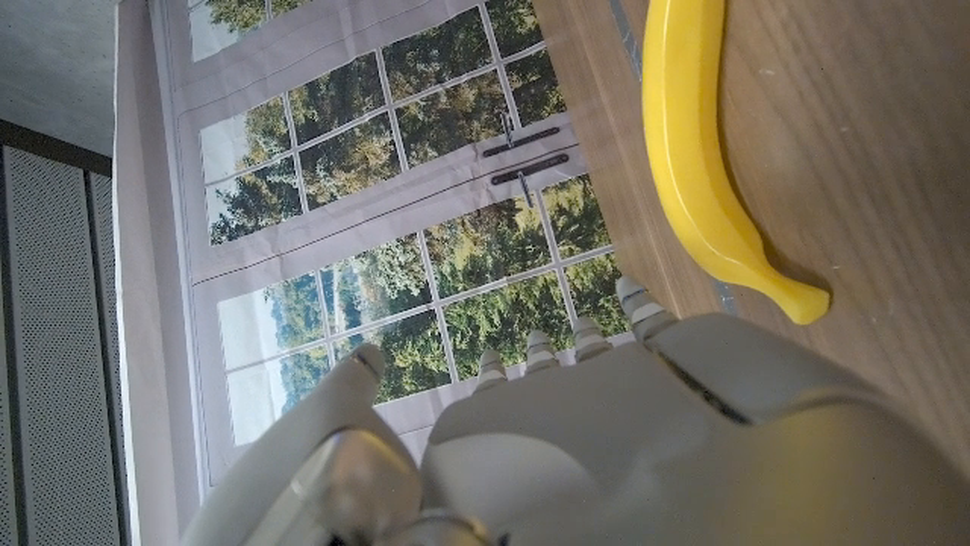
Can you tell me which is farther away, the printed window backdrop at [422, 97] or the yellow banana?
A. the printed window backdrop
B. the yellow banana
A
